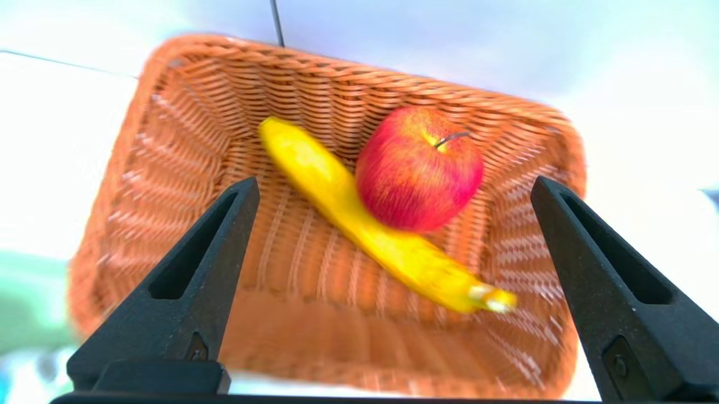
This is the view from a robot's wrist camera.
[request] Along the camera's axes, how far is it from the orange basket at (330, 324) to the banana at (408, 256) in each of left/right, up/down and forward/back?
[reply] 2.1 in right; 1.9 in up; 0.1 in forward
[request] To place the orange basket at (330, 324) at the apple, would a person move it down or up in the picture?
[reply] up
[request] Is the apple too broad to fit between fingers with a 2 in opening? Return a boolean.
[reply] true
